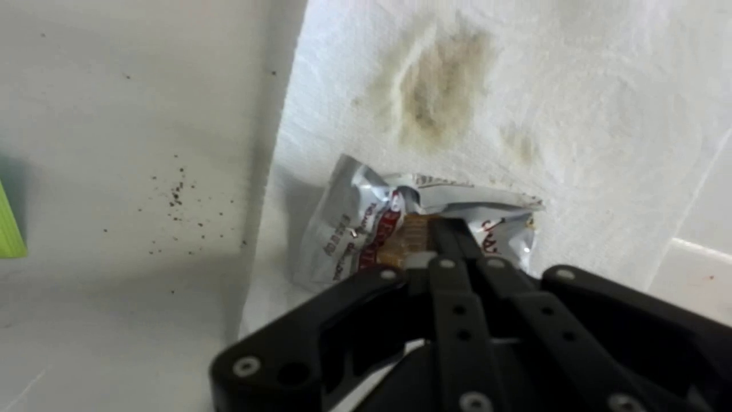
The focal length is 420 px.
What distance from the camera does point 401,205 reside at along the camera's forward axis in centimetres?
17.3

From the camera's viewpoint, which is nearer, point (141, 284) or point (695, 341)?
point (695, 341)

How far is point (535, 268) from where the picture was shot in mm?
192

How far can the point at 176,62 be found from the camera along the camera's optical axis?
0.509 feet

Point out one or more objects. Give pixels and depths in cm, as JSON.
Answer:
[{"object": "crumpled silver wrapper", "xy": [366, 240], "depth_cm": 17.4}, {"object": "stained white sheet", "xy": [600, 114], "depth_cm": 17.3}]

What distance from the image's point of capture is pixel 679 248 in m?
0.195

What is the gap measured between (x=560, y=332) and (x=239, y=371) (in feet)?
0.222

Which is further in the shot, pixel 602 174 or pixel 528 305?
pixel 602 174

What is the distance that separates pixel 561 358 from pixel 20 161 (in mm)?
194

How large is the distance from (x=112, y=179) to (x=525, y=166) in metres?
0.168

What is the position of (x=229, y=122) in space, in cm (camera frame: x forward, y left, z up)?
(16.3, 5.4, 3.3)

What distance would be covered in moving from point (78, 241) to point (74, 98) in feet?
0.189

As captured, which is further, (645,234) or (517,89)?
(645,234)

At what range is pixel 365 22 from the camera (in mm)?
156

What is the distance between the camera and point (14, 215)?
0.167 metres

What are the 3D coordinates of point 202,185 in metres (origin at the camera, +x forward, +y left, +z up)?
(0.169, 0.067, 0.009)

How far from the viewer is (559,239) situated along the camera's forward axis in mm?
189

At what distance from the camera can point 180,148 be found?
0.164 m
